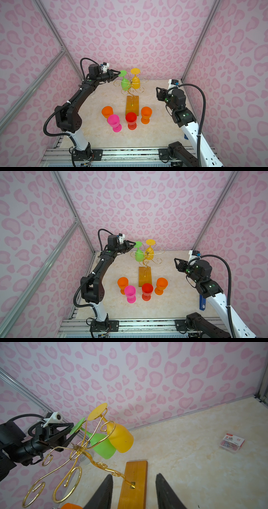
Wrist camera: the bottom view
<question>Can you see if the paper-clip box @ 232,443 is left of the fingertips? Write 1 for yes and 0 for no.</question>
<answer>0</answer>
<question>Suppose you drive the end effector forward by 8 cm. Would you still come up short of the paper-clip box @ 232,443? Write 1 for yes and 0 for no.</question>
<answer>1</answer>
